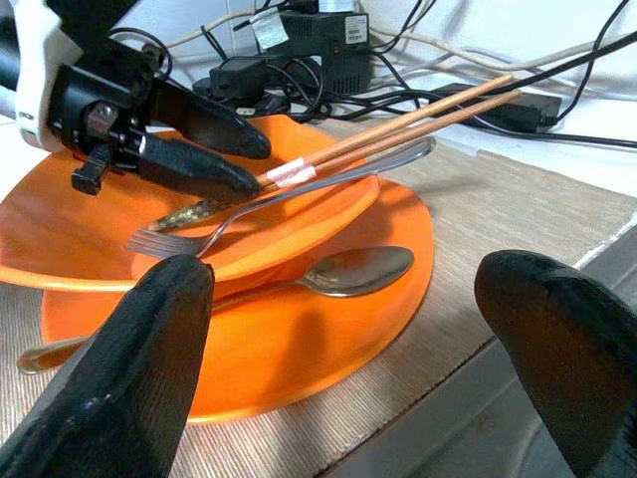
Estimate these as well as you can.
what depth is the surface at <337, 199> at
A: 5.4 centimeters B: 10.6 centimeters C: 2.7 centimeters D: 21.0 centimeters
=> D
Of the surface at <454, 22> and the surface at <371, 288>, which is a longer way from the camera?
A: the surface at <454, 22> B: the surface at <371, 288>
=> A
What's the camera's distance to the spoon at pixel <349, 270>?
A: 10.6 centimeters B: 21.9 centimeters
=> B
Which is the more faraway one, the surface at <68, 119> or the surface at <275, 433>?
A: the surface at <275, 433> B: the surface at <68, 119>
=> B
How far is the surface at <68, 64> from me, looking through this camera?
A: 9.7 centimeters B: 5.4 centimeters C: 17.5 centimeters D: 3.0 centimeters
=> C
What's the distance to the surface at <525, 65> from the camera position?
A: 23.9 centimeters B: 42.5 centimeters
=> B
